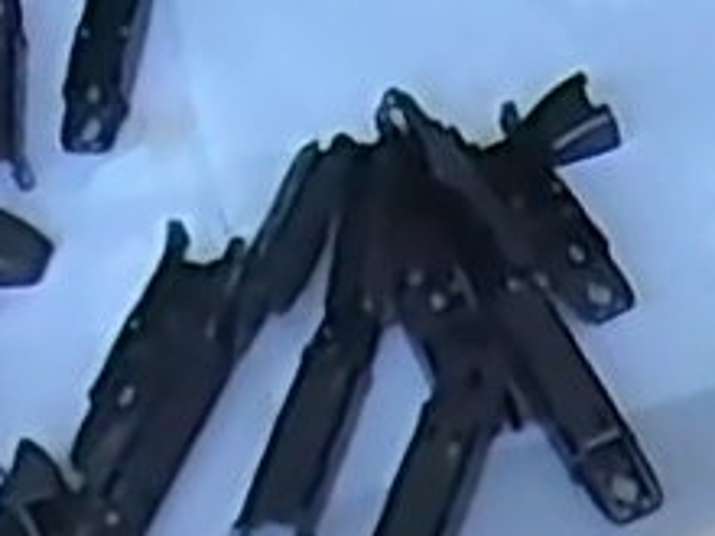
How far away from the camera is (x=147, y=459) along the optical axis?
0.419m

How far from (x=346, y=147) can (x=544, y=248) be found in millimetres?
54

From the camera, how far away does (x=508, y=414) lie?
417mm

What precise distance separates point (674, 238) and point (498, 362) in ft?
0.187

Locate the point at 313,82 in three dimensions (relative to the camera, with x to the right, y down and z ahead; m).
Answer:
(-0.011, -0.046, 0.491)

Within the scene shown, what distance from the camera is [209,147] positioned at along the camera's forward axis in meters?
0.482

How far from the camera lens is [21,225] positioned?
1.529ft

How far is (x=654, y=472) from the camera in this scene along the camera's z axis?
40.8 cm

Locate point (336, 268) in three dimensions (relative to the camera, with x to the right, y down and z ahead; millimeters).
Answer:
(-5, 0, 442)

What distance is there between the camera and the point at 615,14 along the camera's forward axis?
1.617ft

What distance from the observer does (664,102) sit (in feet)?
1.552

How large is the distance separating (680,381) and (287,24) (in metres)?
0.150

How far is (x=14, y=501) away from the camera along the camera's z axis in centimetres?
41.8

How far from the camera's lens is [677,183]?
458 millimetres

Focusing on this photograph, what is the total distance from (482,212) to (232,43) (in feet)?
0.307

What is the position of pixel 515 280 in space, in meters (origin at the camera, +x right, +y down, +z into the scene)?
(0.036, 0.003, 0.436)

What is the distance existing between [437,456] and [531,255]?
59 mm
